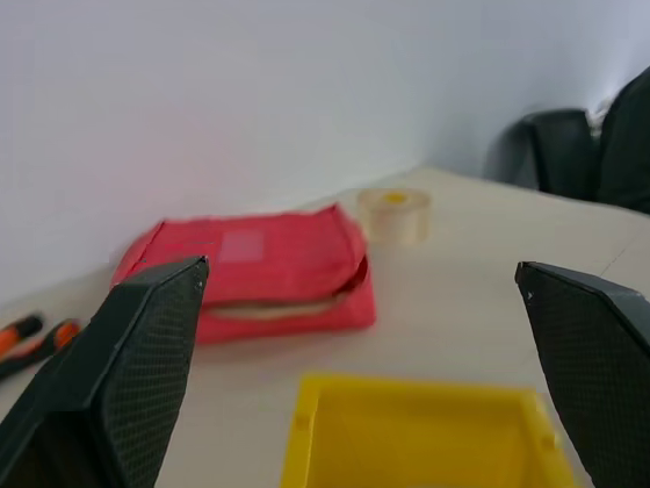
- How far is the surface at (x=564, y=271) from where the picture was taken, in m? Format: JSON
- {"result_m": 0.086}
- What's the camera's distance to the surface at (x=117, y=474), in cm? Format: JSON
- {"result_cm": 6.1}
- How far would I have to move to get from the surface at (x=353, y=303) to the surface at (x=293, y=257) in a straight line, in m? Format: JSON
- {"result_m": 0.074}
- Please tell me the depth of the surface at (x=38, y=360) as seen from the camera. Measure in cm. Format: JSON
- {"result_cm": 39.4}
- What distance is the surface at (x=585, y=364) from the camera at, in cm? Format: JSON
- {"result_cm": 7.5}
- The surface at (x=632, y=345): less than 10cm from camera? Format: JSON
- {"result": true}
